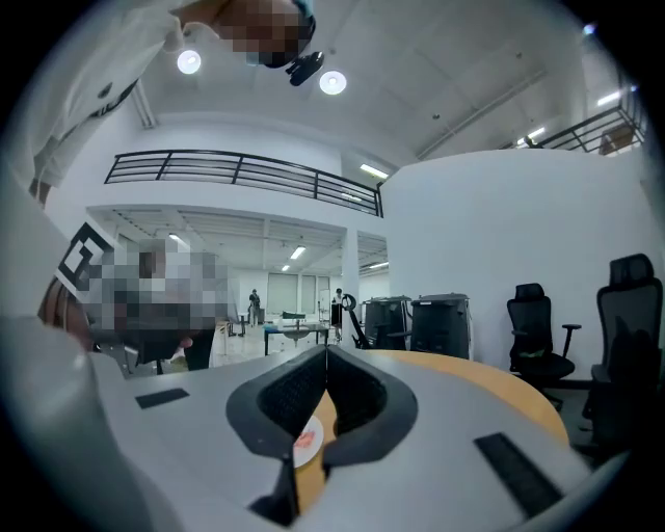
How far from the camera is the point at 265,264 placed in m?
5.34

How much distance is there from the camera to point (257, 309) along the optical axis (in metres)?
5.56

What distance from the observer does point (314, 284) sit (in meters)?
5.96

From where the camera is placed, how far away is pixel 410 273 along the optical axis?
8.217 ft

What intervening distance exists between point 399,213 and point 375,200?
90.4cm

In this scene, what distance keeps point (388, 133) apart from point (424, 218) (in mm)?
3508

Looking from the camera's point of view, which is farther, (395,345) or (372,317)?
(372,317)

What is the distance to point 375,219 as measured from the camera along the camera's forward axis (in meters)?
3.12

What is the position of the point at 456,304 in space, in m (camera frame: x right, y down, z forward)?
(1.244, 0.351, 1.264)

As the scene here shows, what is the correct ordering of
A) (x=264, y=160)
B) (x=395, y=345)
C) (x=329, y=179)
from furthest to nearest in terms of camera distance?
(x=329, y=179)
(x=264, y=160)
(x=395, y=345)

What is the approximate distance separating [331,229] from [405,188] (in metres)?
1.65

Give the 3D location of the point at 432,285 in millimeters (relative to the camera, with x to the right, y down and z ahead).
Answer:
(1555, 244, 2099)

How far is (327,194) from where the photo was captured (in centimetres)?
282.2

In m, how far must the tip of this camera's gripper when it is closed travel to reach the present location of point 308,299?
5.87

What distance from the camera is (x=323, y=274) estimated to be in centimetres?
592.3

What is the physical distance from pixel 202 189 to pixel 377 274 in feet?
17.76

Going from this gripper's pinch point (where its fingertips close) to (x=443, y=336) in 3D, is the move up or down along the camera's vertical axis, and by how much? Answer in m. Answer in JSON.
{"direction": "down", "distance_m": 0.596}

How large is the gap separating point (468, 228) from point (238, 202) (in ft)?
10.93

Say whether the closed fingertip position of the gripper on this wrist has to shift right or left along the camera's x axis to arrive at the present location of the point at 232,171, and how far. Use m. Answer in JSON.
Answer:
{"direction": "left", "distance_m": 1.706}

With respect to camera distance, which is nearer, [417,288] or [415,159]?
[417,288]

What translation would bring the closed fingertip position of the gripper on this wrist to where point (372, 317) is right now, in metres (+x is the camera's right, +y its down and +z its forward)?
(0.621, 0.632, 2.015)

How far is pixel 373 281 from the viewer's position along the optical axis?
18.611ft

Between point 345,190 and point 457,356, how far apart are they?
11.026 ft

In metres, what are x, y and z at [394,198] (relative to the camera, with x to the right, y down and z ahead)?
(1.346, -1.444, 2.942)

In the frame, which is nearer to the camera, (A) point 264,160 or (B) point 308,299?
(A) point 264,160

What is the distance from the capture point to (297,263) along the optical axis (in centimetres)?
557.9

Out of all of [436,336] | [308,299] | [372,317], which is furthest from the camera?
[308,299]
